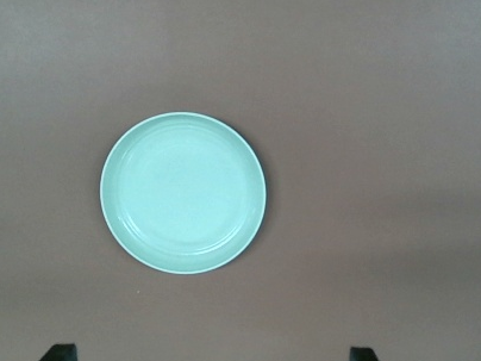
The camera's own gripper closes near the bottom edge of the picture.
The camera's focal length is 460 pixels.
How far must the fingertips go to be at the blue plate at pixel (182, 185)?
Around 420 millimeters to the blue plate at pixel (182, 185).
